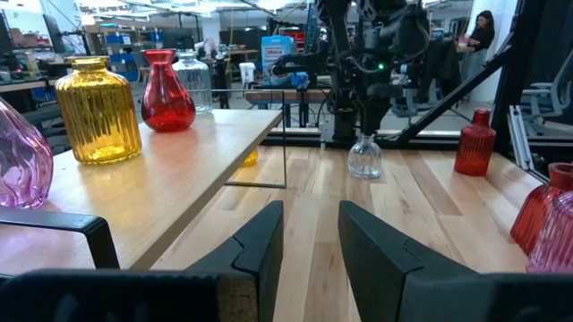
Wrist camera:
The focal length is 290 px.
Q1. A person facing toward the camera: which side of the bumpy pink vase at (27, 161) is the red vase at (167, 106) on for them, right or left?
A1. Left

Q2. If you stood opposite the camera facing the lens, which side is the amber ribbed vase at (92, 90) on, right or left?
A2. Right

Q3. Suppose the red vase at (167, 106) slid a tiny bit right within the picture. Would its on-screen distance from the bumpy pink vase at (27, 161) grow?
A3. Yes

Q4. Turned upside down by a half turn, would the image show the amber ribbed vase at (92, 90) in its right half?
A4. Yes

